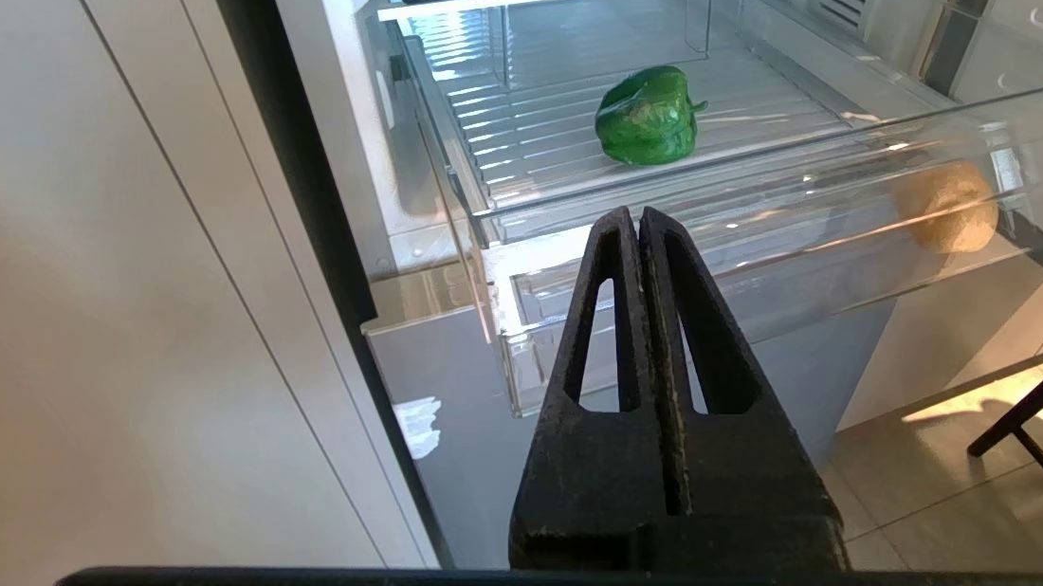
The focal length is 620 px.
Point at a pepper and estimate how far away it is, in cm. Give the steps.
Location: (648, 110)
Endpoints: (599, 139), (691, 102)
Size in the image = sqrt((691 - 599)^2 + (139 - 102)^2) = 99 px
Physical size ≈ 8.2 cm
Depth = focal length * physical size / size in the image = 620 * 8.2 / 99 = 51.4 cm
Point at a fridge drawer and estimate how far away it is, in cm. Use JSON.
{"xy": [830, 96], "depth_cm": 64.5}
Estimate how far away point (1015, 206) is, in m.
0.440
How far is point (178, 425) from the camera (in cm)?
60.0
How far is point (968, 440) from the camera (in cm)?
127.6
